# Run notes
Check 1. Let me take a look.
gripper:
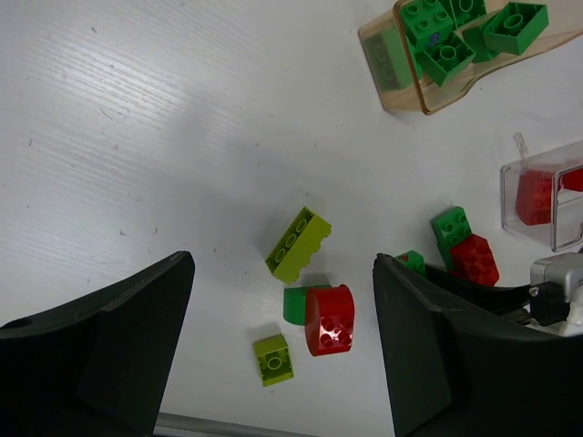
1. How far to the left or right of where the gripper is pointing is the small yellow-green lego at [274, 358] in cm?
left by 1 cm
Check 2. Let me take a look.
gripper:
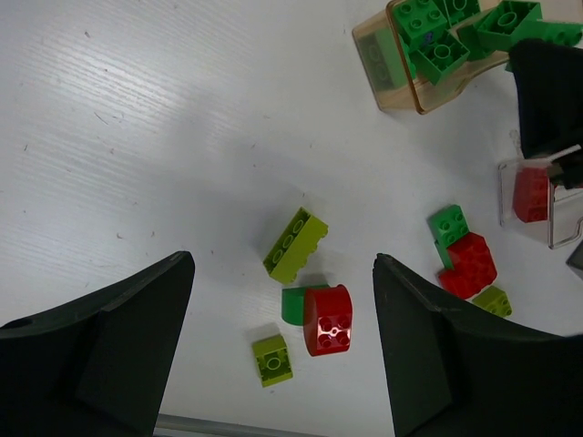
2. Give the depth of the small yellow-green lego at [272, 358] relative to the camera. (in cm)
approximately 34 cm
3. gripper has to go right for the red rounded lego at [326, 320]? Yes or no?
yes
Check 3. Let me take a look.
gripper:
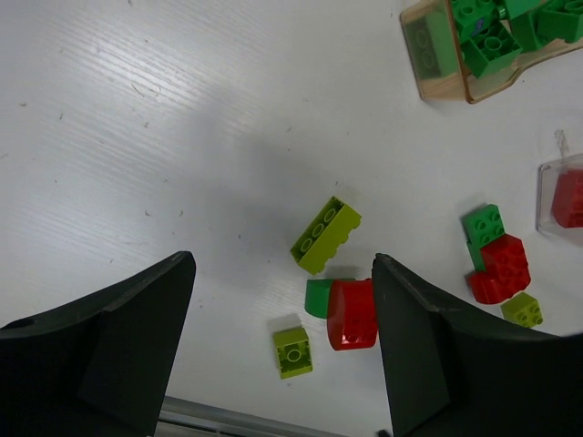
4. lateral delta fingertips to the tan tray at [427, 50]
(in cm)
right by 11 cm
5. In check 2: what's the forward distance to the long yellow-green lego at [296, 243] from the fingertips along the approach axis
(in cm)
approximately 9 cm
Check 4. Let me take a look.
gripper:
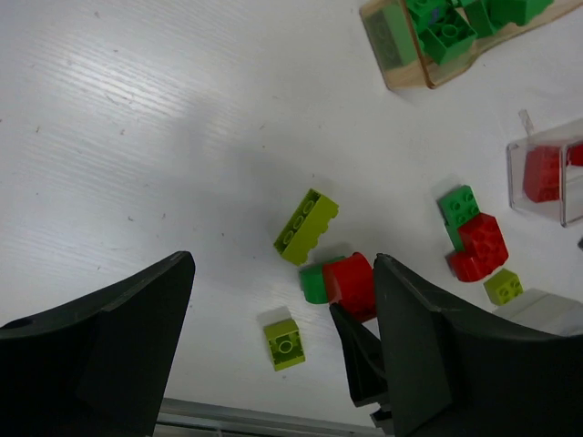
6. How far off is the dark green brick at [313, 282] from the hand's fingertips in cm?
approximately 18 cm
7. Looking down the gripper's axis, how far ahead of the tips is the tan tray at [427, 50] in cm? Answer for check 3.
approximately 19 cm
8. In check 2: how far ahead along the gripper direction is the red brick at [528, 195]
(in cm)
approximately 18 cm
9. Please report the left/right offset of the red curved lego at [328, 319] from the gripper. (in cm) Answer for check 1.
right by 4 cm
